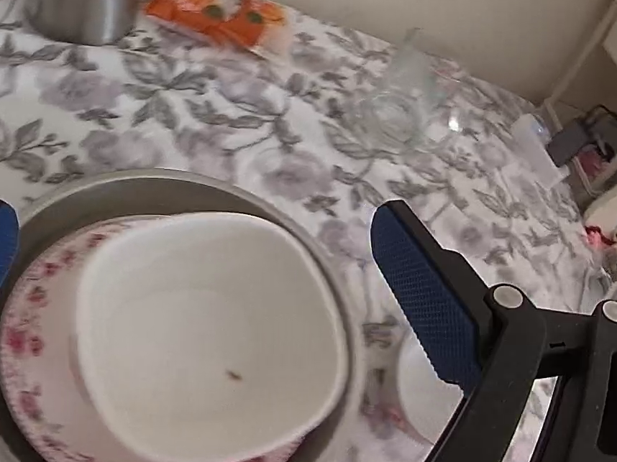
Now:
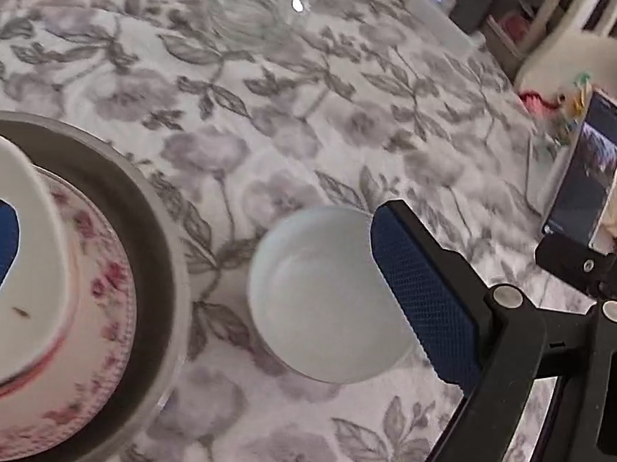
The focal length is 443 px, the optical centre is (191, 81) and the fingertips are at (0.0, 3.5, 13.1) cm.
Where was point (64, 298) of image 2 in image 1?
[336, 378]
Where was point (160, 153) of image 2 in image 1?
[317, 235]
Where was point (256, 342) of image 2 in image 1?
[374, 412]
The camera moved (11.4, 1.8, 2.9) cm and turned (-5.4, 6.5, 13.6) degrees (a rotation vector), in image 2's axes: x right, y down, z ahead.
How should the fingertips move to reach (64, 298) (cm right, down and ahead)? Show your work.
Match in image 1: (336, 378)
Lens distortion: too large to triangulate
Depth ≈ 13.6 cm
Right of the camera ≈ -4.4 cm
Down from the camera ≈ 7.6 cm
Offset = (right, down, depth) - fingertips = (-4.4, 7.6, 13.6) - (0.0, 3.5, 13.1) = (-4.4, 4.1, 0.5) cm
Would closing now pinch that exact spot? no
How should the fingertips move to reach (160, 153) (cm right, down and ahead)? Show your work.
Match in image 1: (317, 235)
Lens distortion: too large to triangulate
Depth ≈ 33.9 cm
Right of the camera = (x - centre x) · depth / focal length = (160 - 191) · 33.9 / 443 = -2.4 cm
Down from the camera = (y - centre y) · depth / focal length = (153 - 81) · 33.9 / 443 = 5.5 cm
Offset = (right, down, depth) - fingertips = (-2.4, 5.5, 33.9) - (0.0, 3.5, 13.1) = (-2.4, 2.0, 20.8) cm
Would closing now pinch that exact spot? no
